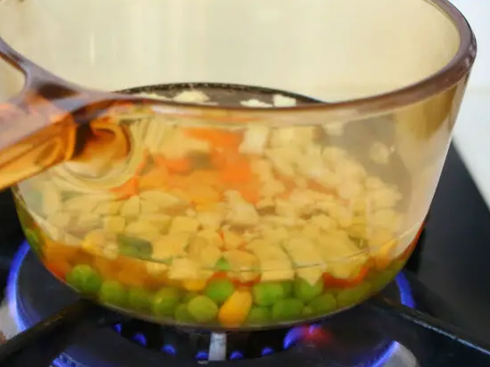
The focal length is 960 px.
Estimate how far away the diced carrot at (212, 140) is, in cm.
34.8
